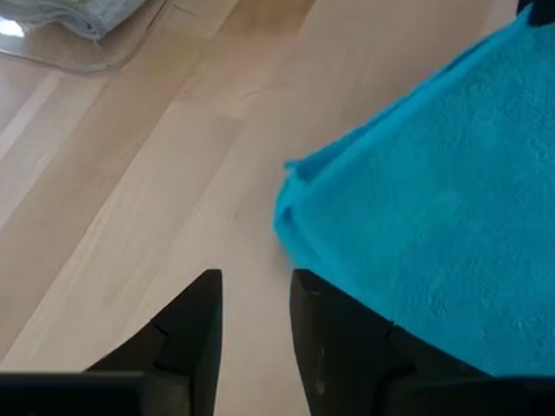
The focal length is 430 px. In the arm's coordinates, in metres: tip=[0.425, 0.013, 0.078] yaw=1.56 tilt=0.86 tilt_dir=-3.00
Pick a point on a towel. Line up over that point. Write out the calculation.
Towel: at (456, 214)
Where the gripper would land: (274, 357)
Error right in the image ≈ 0.079 m
Error up in the image ≈ 0.053 m
Image right, in the arm's axes = (cos(yaw), sin(yaw)) = (cos(1.56), sin(1.56)) = (0.011, 1.000)
Image up, in the arm's axes = (-sin(yaw), cos(yaw)) = (-1.000, 0.011)
Move = error right · image right + error up · image up = 0.079 · (0.011, 1.000) + 0.053 · (-1.000, 0.011) = (-0.052, 0.080) m
Goal = tip + move = (0.425, 0.013) + (-0.052, 0.080) = (0.373, 0.093) m
Distance to move = √((-0.052)² + 0.080²) = 0.095 m
Already lined up (within 0.02 m)? 0.095 ≥ 0.02, so no
